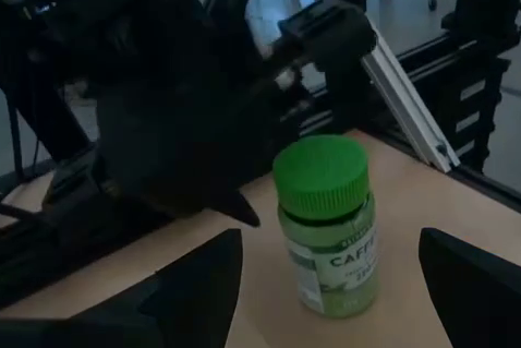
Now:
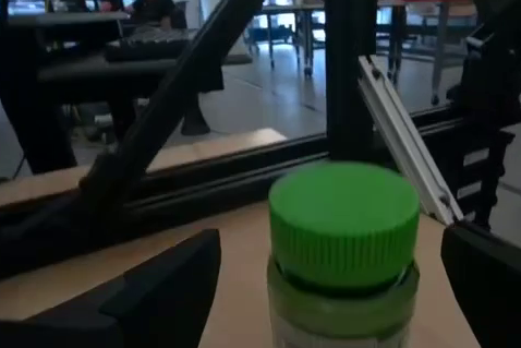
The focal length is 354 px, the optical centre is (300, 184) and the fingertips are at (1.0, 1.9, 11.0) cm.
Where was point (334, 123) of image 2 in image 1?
[333, 82]
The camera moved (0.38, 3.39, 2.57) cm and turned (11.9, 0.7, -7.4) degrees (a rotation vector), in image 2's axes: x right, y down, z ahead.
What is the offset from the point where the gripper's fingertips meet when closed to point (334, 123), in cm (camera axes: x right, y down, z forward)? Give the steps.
In image 1: (333, 82)
Lens distortion: small
With the camera's turn undone = (333, 82) rotated by (-11.9, -0.7, 7.4) degrees = (335, 163)
Disparity in y = 163 − 123 = 40 px
Pixels from centre = 163 − 184 = -21 px
Depth = (focal length × move down − pixels from centre × move ahead) ÷ disparity = (354 × 3.39 − (-21) × 2.57) ÷ 40 = (1200.06 − (-53.97)) ÷ 40 = 1254.03 ÷ 40 = 31.4 cm
Right of the camera = (x − centre x) × depth ÷ focal length = (334 − 300) × 31.4 ÷ 354 = 3.0 cm
Down from the camera = (y − centre y) × depth ÷ focal length = (123 − 184) × 31.4 ÷ 354 = -5.4 cm
Offset = (right, down, depth) − fingertips = (3.0, -5.4, 31.4) − (1.0, 1.9, 11.0) = (2.0, -7.3, 20.4) cm
Between the fingers? no
